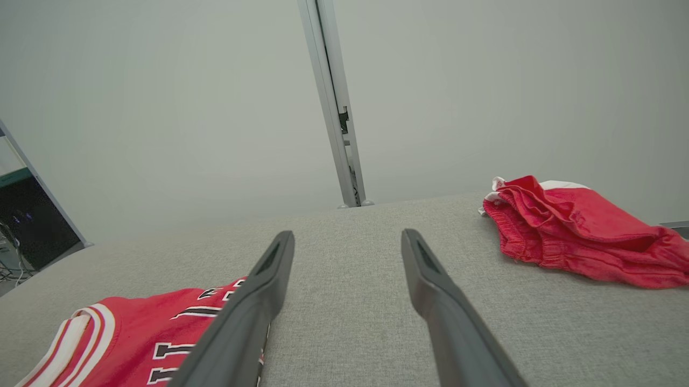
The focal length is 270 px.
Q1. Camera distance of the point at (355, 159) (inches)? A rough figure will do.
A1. 28 in

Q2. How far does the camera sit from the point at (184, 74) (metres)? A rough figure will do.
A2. 0.65 m

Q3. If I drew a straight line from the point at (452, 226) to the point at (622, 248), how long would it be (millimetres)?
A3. 163 mm

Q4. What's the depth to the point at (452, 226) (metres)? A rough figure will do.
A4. 0.35 m

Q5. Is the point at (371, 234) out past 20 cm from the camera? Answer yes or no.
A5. yes

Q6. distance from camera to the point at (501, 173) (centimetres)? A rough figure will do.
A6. 68 cm

